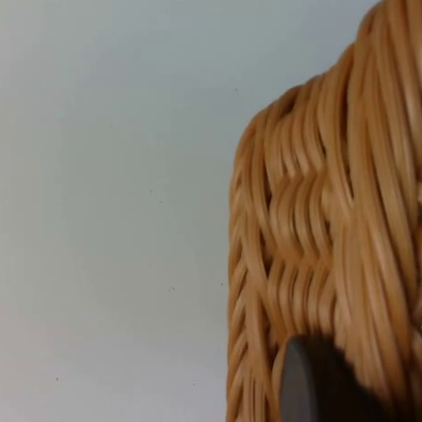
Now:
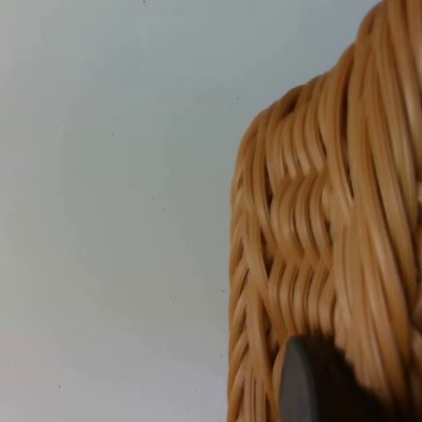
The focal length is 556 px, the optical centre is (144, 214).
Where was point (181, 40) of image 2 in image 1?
[176, 31]
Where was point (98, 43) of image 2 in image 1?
[93, 34]
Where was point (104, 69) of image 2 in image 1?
[98, 61]
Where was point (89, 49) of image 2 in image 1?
[83, 40]
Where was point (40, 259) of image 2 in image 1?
[34, 252]
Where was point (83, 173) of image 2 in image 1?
[77, 165]
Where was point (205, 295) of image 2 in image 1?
[201, 288]
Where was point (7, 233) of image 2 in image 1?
[1, 226]
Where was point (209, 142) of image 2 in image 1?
[204, 134]
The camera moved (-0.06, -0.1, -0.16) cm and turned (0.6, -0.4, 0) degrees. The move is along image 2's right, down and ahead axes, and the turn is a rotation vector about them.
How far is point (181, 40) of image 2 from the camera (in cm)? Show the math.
Match in image 1: (176, 31)
Lens distortion: small
Without the rotation = (176, 31) rotated by (-0.6, 0.4, 0) degrees = (180, 37)
Shift in y = 37 - 40 = -3 px, too small to triangulate
Depth by eye ≈ 35.1 cm
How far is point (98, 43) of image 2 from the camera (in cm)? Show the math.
Match in image 1: (93, 34)
Lens distortion: small
Without the rotation = (93, 34) rotated by (-0.6, 0.4, 0) degrees = (97, 41)
Shift in y = 41 - 43 = -2 px, too small to triangulate
Depth by eye ≈ 33.6 cm
